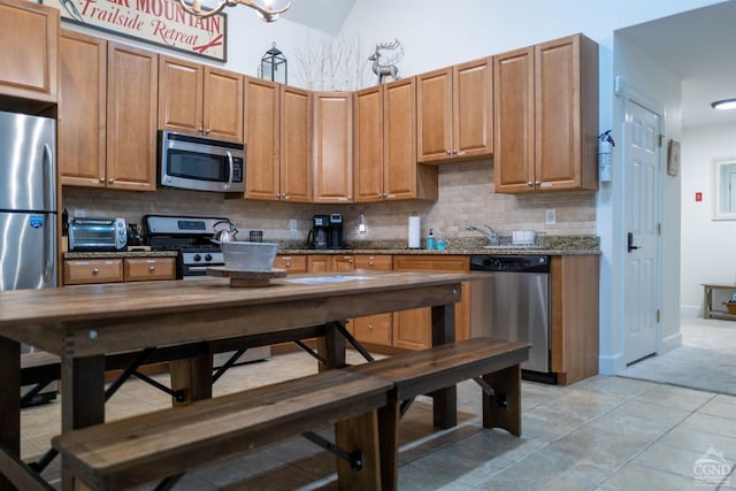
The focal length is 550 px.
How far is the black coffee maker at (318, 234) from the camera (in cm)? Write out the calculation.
Edges: (318, 214), (317, 249)
Real size ≈ 35.7 cm
Size in the image = sqrt((318 - 317)^2 + (249 - 214)^2) = 35 px
Depth = focal length * real size / size in the image = 550 * 35.7 / 35 = 561.0 cm
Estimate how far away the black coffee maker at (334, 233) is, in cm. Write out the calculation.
Edges: (335, 213), (335, 249)
Real size ≈ 37.2 cm
Size in the image = 249 - 213 = 36 px
Depth = focal length * real size / size in the image = 550 * 37.2 / 36 = 568.3 cm
